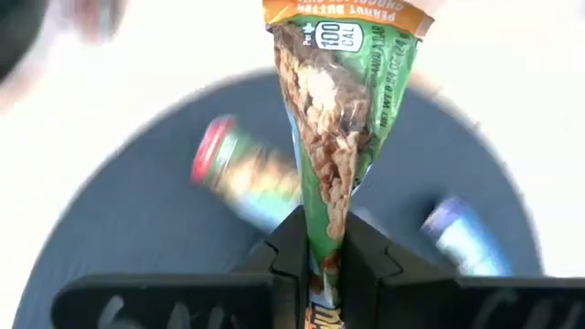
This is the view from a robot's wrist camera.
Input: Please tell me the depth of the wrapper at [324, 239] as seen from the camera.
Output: 7 cm
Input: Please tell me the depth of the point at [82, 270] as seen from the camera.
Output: 16 cm
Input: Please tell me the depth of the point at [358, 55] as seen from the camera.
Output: 6 cm
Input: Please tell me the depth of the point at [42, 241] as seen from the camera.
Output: 16 cm
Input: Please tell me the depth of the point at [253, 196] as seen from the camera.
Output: 17 cm
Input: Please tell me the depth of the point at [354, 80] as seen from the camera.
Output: 6 cm
